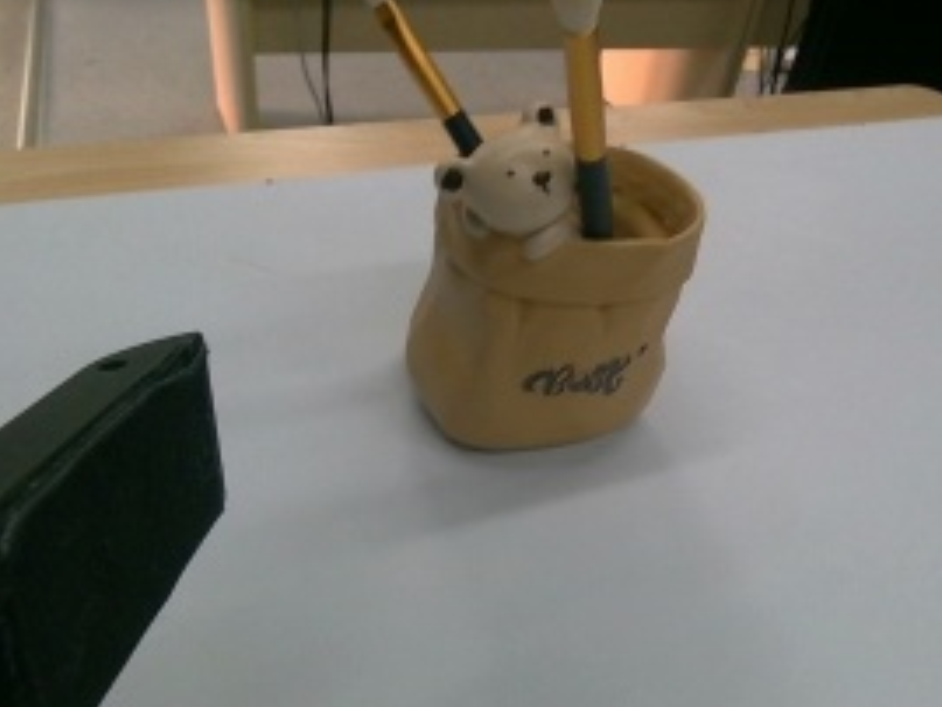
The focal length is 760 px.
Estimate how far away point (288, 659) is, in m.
0.180
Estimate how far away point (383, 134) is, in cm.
46.2
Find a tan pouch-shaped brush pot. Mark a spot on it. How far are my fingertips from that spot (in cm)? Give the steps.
Where the fingertips would meet: at (582, 359), depth ≈ 11.2 cm
Tan pouch-shaped brush pot: at (537, 334), depth ≈ 21.0 cm
Ahead = object depth − fingertip depth = 21.0 − 11.2 = 9.8 cm
Right of the fingertips ≈ -0.4 cm
Down from the fingertips ≈ -0.5 cm
Total distance = √(ahead² + right² + down²) = √(9.8² + (-0.4)² + (-0.5)²) = 9.8 cm
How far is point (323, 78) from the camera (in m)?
1.503
